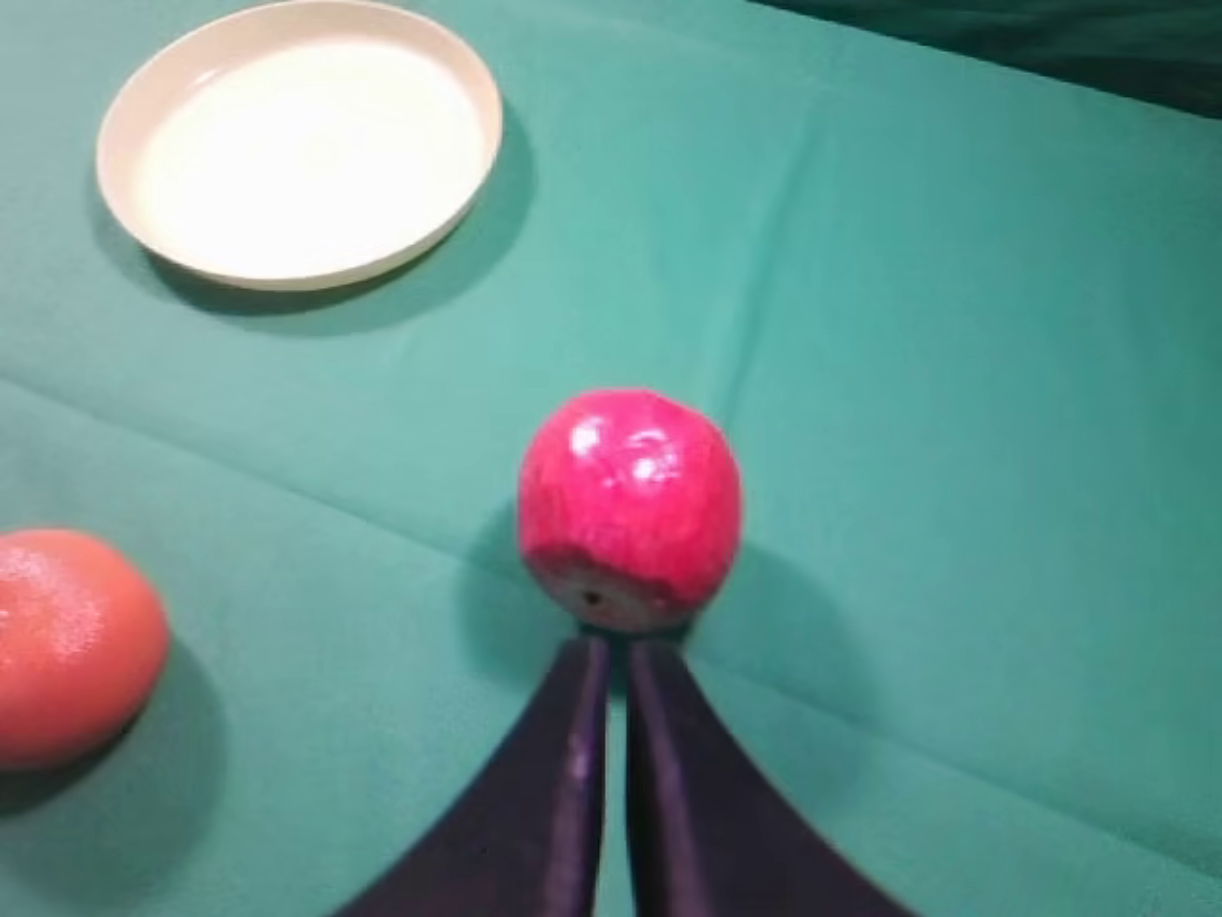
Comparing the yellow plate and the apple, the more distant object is the yellow plate.
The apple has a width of 0.072 m.
